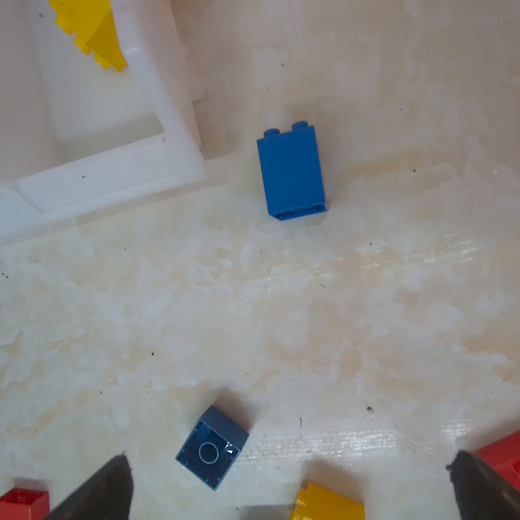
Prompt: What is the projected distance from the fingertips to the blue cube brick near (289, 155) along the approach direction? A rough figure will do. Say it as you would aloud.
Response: Twelve centimetres.

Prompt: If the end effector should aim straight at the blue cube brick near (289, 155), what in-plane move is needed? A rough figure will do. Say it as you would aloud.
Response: Zero centimetres to the right, six centimetres up.

